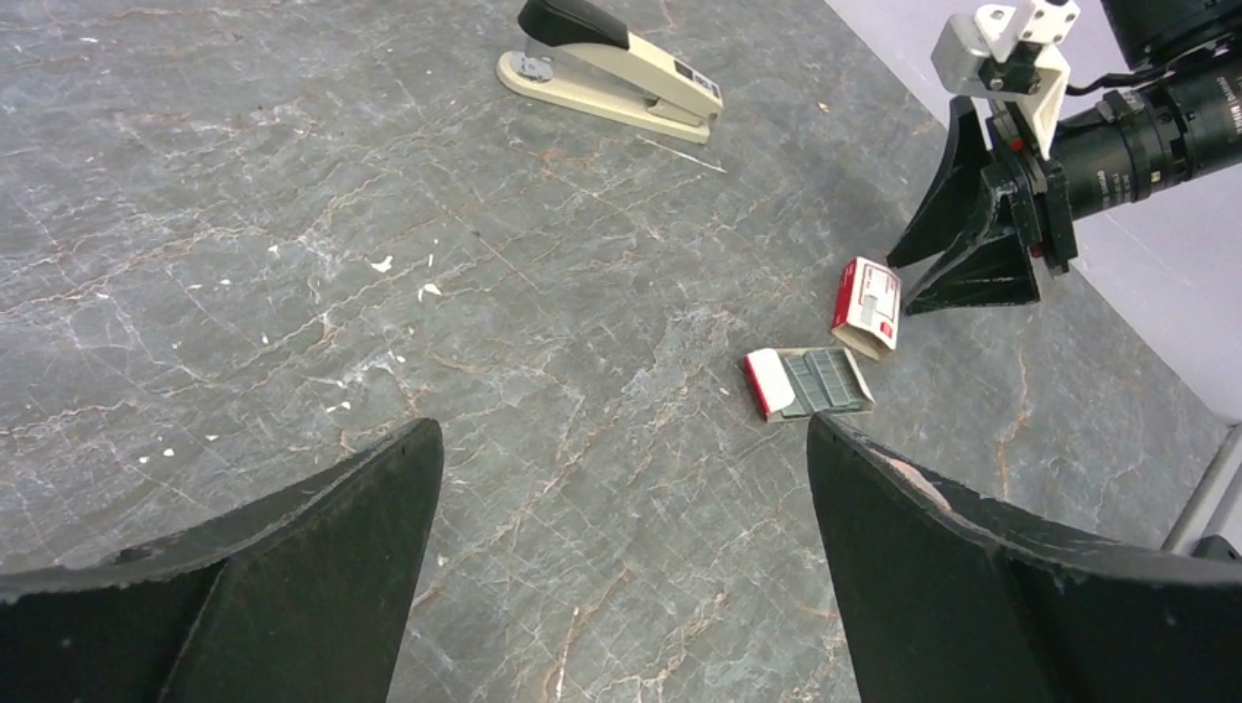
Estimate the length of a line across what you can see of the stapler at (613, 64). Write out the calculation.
Physical size ≈ 13.5 cm
Edge pixels: (528, 40), (721, 95)
Size in the image = √((721 − 528)² + (95 − 40)²) = 201 px
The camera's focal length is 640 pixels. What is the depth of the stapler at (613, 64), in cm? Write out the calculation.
Distance from the camera = focal length × physical size ÷ size in the image = 640 × 13.5 ÷ 201 = 43.0 cm
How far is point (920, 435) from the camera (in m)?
0.384
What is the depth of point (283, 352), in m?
0.259
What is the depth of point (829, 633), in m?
0.289
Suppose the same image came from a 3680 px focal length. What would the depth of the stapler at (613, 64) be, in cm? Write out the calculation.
Distance from the camera = focal length × physical size ÷ size in the image = 3680 × 13.5 ÷ 201 = 247.2 cm
